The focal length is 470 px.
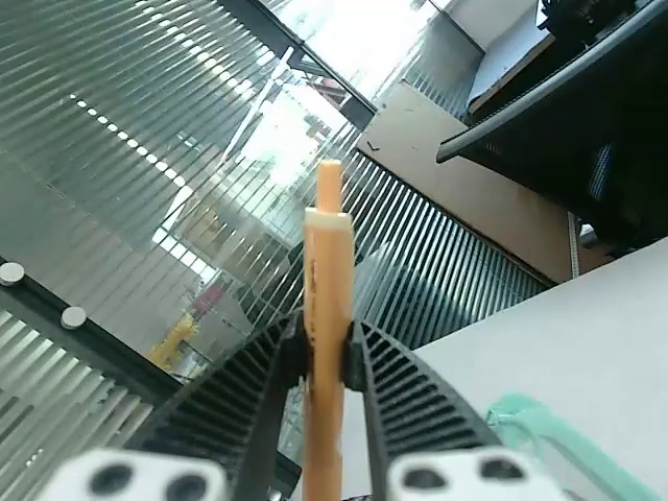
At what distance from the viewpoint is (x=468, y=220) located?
3.778 feet

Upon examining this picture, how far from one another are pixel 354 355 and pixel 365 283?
91.2 centimetres

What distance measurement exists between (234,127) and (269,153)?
0.093 metres

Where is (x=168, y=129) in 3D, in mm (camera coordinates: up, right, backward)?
(240, -348, -936)

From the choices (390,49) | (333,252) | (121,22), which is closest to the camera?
(333,252)

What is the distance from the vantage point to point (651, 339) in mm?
453

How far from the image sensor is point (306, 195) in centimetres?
106.1

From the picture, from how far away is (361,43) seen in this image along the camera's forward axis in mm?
1418

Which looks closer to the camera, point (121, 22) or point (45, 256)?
point (45, 256)

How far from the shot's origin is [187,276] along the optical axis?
82.7 centimetres

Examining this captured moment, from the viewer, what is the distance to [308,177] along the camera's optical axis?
108.8 centimetres

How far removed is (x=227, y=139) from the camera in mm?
1003

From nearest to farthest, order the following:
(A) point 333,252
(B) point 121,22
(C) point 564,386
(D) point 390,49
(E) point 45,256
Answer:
(A) point 333,252 → (C) point 564,386 → (E) point 45,256 → (B) point 121,22 → (D) point 390,49

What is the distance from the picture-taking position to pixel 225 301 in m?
0.850

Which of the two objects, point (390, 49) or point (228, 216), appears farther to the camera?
point (390, 49)

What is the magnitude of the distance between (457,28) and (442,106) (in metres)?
0.532

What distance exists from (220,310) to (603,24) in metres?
1.086

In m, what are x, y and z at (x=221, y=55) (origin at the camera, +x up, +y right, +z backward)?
(0.456, -0.286, -1.104)

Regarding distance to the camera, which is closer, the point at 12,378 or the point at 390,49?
the point at 12,378

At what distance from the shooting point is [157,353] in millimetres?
743

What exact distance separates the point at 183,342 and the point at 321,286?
711mm

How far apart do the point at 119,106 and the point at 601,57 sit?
81.8 cm

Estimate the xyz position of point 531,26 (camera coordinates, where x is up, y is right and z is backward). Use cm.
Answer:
(71.8, 60.0, -151.1)
